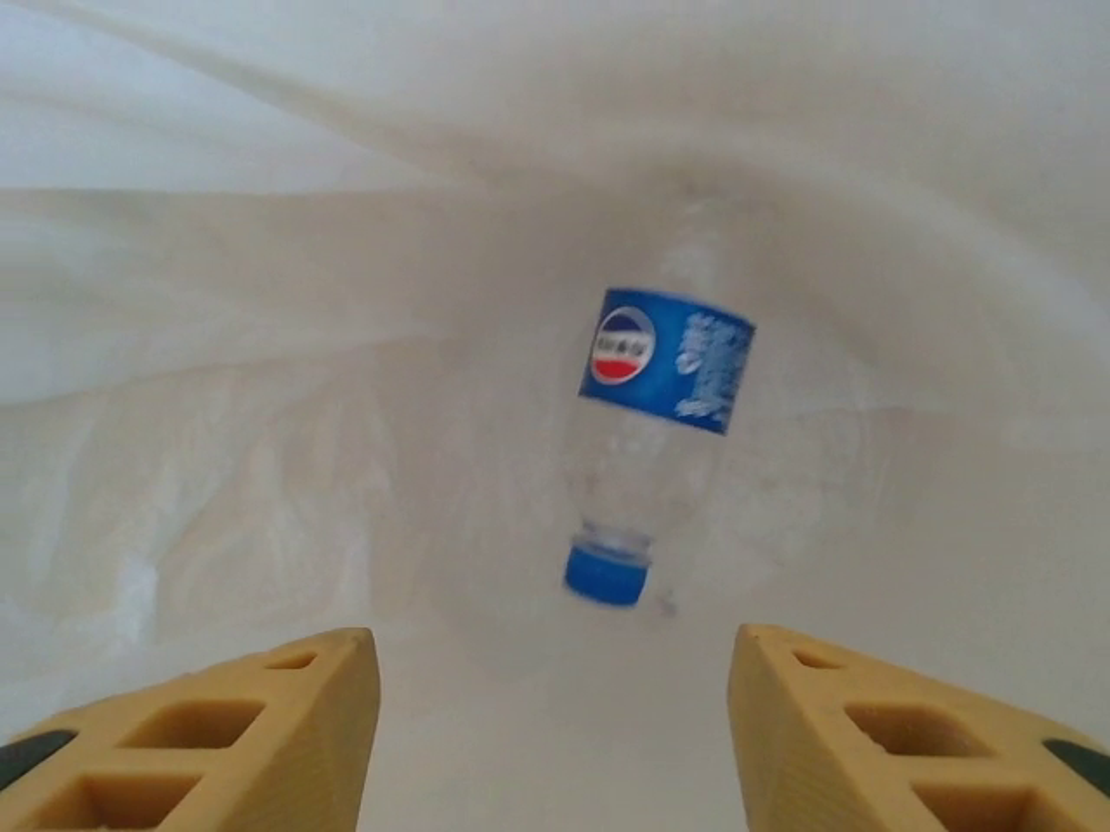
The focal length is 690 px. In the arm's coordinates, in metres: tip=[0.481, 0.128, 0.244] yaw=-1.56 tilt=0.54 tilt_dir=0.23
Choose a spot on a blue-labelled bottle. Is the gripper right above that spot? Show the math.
Blue-labelled bottle: at (668, 434)
Where the gripper would land: (620, 519)
Error right in the picture: about 0.020 m
Error up in the picture: about 0.035 m
Picture right, in the arm's axes = (cos(yaw), sin(yaw)) = (cos(-1.56), sin(-1.56)) = (0.011, -1.000)
Picture up, in the arm's axes = (-sin(yaw), cos(yaw)) = (1.000, 0.011)
Move = error right * picture right + error up * picture up = 0.020 * (0.011, -1.000) + 0.035 * (1.000, 0.011) = (0.035, -0.020) m
New position = tip + move = (0.481, 0.128) + (0.035, -0.020) = (0.516, 0.108) m
Distance to move = sqrt(0.035^2 + (-0.020)^2) = 0.040 m
Lined up (within 0.02 m)? 0.040 >= 0.02, so no
